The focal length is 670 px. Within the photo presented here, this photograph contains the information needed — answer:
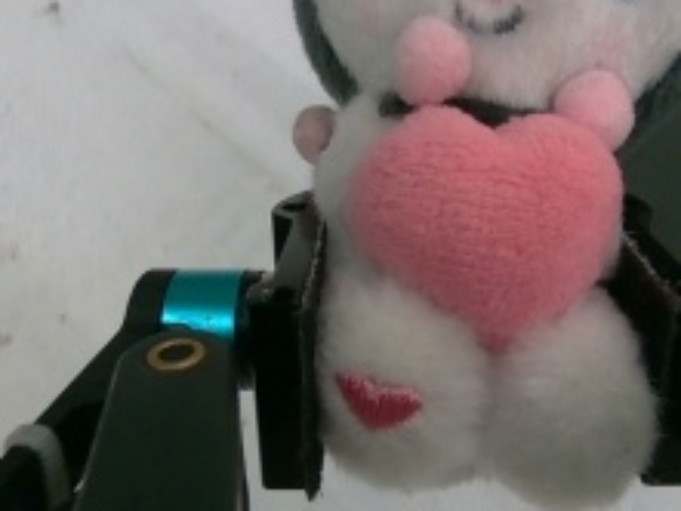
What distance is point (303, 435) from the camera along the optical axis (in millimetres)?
79

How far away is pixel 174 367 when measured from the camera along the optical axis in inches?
2.73

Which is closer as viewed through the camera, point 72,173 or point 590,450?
point 590,450

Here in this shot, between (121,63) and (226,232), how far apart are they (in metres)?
0.090

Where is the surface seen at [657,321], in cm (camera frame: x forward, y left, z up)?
(7.7, -3.7, -0.8)

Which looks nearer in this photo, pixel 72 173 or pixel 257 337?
pixel 257 337

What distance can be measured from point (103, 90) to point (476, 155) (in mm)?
223

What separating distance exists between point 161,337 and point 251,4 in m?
0.231

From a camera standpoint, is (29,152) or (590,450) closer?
(590,450)

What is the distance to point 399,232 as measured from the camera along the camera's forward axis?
7.4cm

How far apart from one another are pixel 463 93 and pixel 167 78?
0.205 m

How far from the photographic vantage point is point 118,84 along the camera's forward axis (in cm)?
26.1

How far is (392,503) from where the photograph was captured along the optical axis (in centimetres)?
19.0

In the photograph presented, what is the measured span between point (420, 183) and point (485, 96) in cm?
1.6

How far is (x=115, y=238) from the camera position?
0.232 m

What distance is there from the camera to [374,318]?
77 millimetres

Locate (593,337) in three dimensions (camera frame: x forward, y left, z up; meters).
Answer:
(0.076, -0.029, -0.009)

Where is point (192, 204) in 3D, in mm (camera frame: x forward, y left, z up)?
(236, 51, 18)

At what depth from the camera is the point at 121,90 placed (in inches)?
10.22

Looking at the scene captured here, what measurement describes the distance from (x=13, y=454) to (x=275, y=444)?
0.089 ft

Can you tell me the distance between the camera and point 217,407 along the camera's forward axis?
6.3cm
